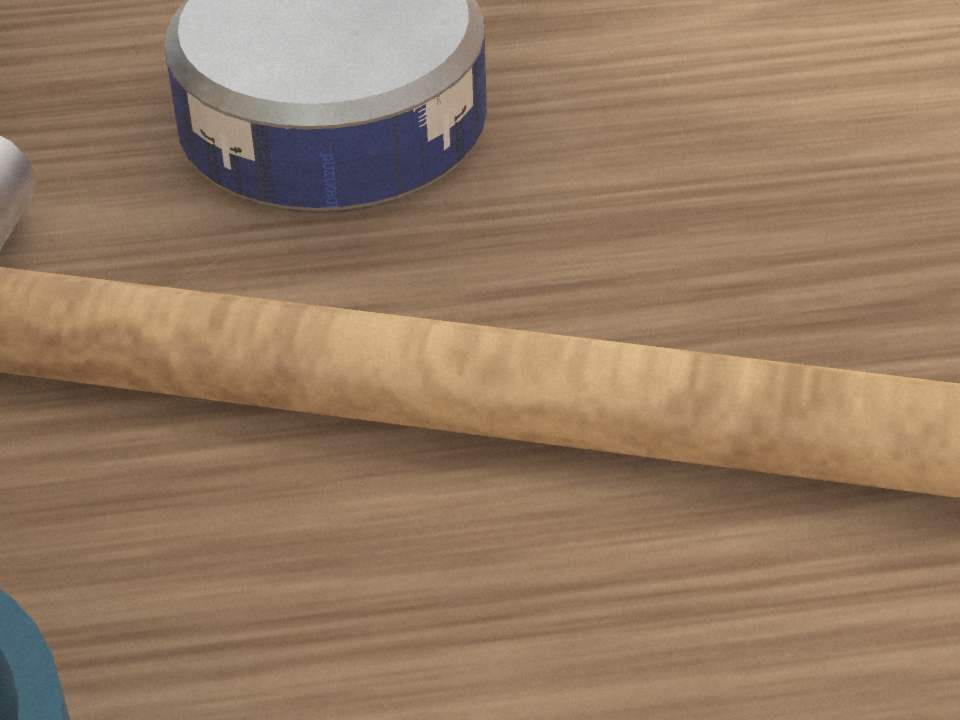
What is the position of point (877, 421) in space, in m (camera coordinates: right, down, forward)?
(0.085, 0.013, 0.429)

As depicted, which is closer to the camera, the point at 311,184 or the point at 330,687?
the point at 330,687

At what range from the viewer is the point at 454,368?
1.457 ft

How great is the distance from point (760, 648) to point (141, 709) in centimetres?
12.8

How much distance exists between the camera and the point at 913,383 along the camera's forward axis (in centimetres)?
43.5

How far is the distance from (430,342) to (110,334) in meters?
0.074

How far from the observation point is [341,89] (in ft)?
1.653

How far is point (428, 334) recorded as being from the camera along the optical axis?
0.449 metres

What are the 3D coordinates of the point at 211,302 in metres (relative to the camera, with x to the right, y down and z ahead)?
(-0.062, -0.013, 0.459)

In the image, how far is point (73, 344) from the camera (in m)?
0.459

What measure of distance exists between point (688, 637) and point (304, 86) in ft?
0.586

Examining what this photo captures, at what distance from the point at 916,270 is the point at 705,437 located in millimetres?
97

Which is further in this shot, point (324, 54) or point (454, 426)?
point (324, 54)

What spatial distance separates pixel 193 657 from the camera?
41.5cm

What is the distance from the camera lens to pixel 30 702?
348 millimetres

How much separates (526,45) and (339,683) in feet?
0.772

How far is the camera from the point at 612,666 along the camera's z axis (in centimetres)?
41.1

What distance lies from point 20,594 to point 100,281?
80mm

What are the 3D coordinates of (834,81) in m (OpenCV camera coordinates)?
(0.100, -0.078, 0.562)

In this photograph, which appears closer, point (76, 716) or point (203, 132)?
point (76, 716)

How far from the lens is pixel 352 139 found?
1.652ft

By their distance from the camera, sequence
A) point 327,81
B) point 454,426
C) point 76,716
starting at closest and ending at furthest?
point 76,716
point 454,426
point 327,81

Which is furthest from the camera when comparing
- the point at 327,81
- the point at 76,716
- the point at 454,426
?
the point at 327,81
